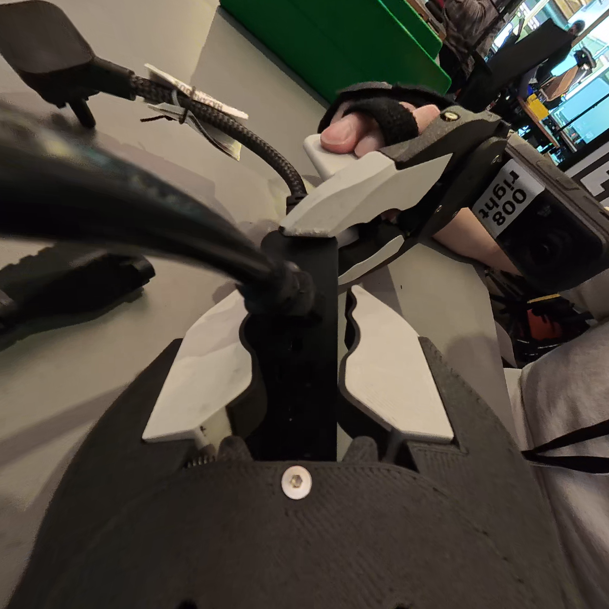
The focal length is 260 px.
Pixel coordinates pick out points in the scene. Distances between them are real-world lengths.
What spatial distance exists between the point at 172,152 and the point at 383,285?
0.20 meters

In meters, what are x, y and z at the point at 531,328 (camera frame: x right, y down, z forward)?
(1.657, 0.175, 1.863)

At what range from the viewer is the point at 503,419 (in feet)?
0.85

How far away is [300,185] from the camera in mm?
132

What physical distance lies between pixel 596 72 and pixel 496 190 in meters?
6.44

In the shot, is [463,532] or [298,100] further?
[298,100]

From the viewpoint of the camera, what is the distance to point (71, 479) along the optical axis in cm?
5.4

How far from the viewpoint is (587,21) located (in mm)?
3930

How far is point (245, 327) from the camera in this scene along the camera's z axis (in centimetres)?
9.8

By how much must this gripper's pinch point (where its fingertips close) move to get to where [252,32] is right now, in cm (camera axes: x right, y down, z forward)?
(-6.3, -32.3, 16.8)

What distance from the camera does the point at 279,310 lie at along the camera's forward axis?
0.271 feet

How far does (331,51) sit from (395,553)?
429mm

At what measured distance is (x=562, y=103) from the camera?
3.79 meters

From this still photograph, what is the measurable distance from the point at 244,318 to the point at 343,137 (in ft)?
0.33

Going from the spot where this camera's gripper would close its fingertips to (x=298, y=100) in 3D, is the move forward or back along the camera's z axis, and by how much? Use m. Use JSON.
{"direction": "forward", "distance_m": 0.162}

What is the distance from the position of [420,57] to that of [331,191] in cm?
30.6

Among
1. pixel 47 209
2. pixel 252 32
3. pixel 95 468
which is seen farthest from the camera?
pixel 252 32

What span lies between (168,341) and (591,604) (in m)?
0.46

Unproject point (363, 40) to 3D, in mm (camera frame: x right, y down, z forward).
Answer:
(65, -295, 285)

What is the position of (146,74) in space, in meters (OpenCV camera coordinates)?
(-0.122, -0.177, 0.197)

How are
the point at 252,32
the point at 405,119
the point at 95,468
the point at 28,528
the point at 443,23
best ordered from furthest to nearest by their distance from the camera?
the point at 443,23, the point at 252,32, the point at 405,119, the point at 28,528, the point at 95,468

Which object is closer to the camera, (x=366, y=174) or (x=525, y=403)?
(x=366, y=174)

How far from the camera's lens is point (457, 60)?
1.47 metres

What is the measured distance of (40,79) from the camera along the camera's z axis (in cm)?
11.5

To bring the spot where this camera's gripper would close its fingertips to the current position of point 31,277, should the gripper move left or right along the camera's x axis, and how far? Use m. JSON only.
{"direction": "left", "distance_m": 0.103}

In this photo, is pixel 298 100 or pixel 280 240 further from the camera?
pixel 298 100

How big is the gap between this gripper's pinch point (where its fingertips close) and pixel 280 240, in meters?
0.03
